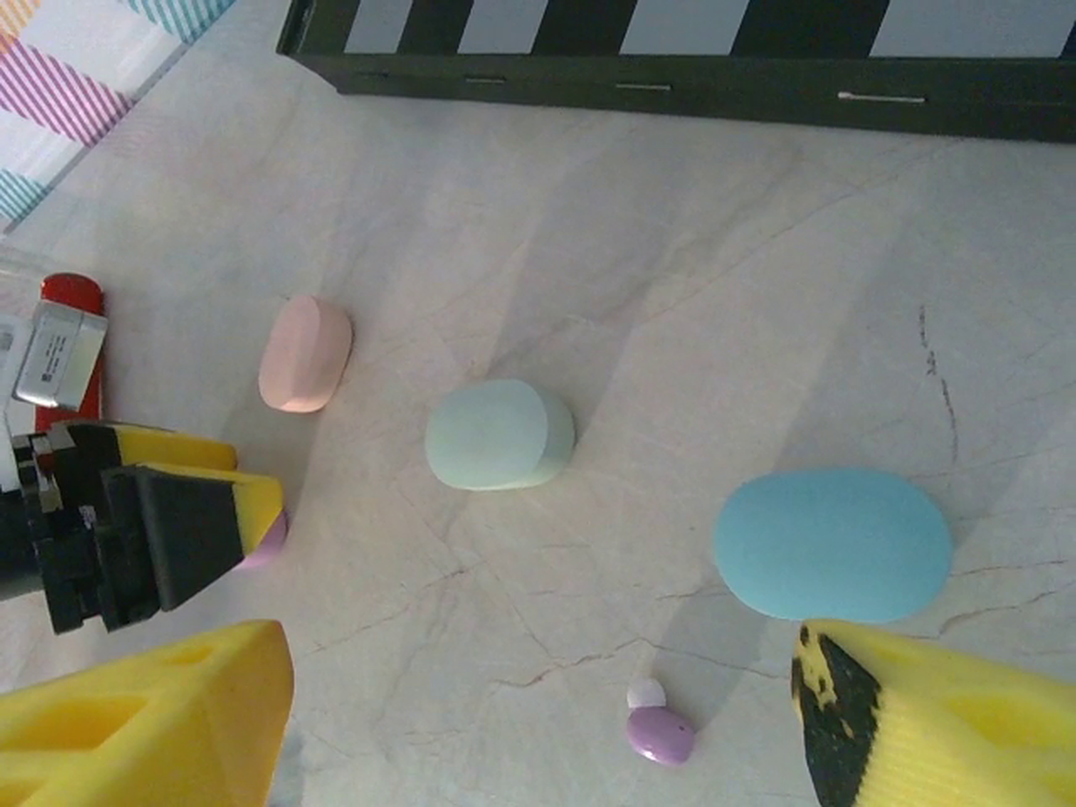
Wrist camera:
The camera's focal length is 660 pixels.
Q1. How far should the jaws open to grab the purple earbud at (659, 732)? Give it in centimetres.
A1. That'd be about 1.6 cm.

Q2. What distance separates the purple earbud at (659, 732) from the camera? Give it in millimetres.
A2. The purple earbud at (659, 732) sits about 205 mm away.

